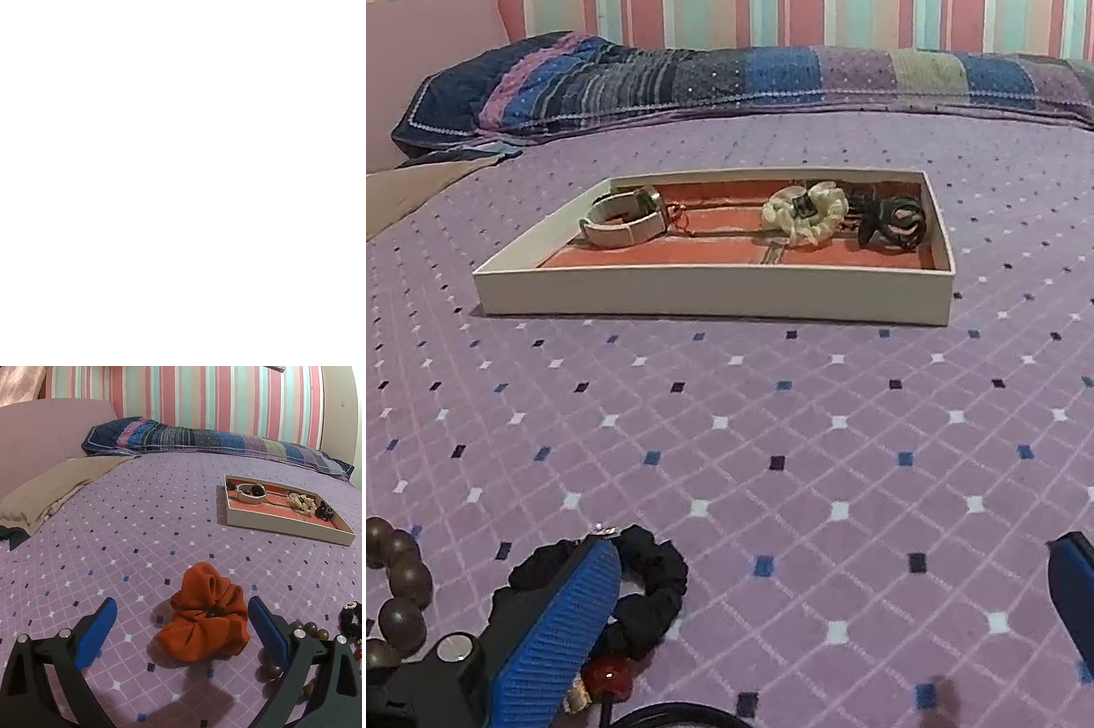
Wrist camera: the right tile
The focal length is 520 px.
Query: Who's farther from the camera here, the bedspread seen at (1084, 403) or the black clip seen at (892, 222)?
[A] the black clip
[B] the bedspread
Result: [A] the black clip
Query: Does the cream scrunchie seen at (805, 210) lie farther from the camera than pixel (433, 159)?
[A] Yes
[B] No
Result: [B] No
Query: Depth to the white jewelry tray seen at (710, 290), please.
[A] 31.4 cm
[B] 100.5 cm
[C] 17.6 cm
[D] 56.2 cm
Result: [A] 31.4 cm
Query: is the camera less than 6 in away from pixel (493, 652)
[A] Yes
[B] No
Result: [A] Yes
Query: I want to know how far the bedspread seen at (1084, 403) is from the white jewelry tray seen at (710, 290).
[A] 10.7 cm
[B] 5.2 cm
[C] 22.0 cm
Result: [C] 22.0 cm
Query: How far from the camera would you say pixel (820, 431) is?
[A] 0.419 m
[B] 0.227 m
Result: [B] 0.227 m
